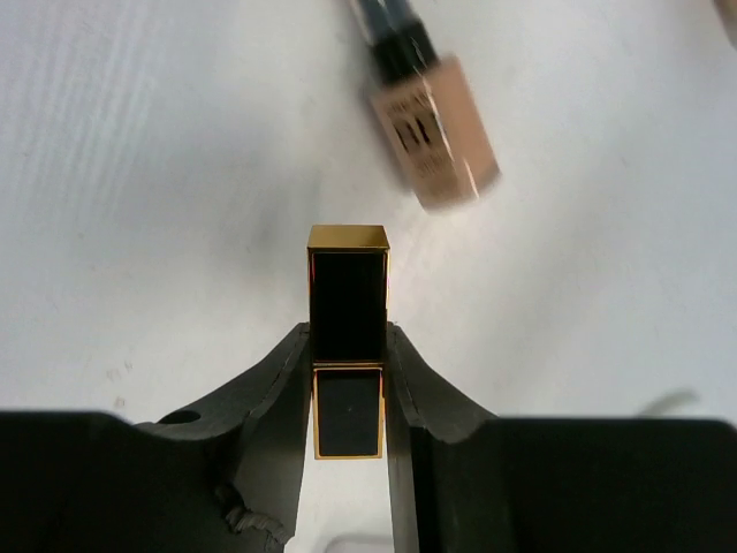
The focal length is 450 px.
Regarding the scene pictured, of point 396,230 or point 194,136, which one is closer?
point 194,136

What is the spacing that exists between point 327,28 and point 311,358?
13.8 cm

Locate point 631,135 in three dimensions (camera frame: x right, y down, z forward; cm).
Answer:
(14.4, -8.1, 24.4)

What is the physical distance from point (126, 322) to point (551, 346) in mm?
240

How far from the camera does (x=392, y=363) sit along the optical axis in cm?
10.7

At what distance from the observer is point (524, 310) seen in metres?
0.267

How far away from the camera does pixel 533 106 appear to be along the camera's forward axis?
22.2 centimetres

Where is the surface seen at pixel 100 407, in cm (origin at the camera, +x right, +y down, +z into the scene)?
(-12.9, 6.0, 21.5)

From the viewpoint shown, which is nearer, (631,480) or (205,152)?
(631,480)

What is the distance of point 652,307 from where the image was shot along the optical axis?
11.69 inches

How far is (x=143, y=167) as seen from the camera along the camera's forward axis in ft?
0.601

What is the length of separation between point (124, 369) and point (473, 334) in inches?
7.24

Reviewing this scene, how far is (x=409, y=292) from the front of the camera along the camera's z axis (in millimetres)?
240

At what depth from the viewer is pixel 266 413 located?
0.251 feet

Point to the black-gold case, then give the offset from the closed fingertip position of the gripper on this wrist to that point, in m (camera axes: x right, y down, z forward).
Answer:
(347,303), offset (0.000, -0.011, -0.023)

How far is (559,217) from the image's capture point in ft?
0.821

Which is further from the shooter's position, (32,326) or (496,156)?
(496,156)
